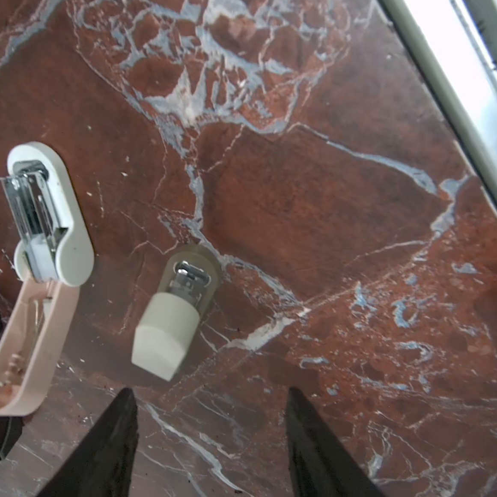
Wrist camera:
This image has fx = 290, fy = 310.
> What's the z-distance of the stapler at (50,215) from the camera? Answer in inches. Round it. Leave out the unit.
5
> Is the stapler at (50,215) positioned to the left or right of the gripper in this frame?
left
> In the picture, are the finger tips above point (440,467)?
yes
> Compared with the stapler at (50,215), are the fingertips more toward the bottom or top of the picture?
bottom
